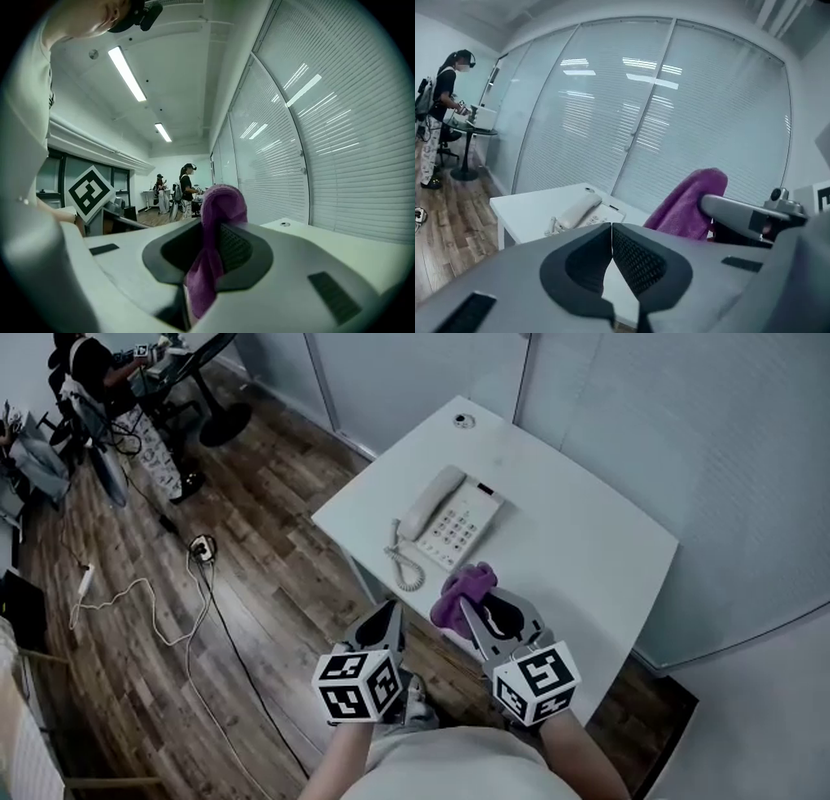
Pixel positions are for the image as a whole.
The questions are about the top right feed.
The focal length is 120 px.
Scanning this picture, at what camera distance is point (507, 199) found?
0.316 metres

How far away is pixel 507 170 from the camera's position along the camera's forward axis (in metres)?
1.183

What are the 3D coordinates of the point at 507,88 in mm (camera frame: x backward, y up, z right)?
(-1294, 1256, -1816)

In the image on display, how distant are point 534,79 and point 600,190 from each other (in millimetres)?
1509

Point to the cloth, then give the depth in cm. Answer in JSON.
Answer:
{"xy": [687, 204], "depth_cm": 14.0}

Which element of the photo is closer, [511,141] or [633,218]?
[633,218]

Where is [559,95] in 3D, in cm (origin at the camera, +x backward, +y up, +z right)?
(-95.6, 65.5, -57.3)

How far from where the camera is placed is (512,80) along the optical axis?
1.271m

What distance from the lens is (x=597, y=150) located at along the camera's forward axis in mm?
847

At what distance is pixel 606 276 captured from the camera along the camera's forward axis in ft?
0.816

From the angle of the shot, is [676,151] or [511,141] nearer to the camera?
[676,151]

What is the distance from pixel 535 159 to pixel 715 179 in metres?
1.304

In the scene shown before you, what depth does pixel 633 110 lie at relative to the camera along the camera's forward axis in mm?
780

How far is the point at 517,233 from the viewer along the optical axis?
235 mm

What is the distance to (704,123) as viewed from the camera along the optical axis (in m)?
0.672

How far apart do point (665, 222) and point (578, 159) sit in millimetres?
849

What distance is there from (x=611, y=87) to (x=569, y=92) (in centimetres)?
40.5
